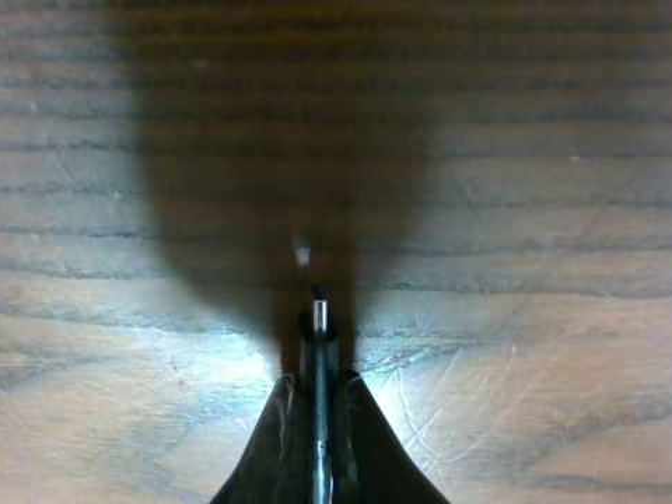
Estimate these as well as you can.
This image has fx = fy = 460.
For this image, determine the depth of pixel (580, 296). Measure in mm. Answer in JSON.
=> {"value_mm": 92}
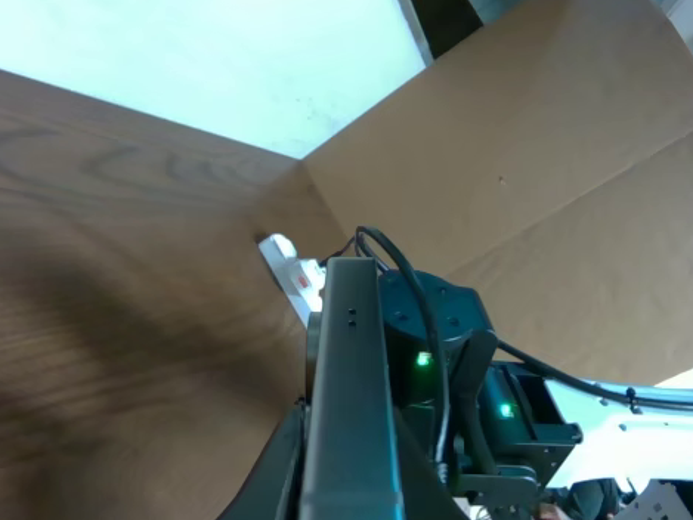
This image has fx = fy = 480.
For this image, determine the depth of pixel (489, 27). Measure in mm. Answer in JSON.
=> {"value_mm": 1014}
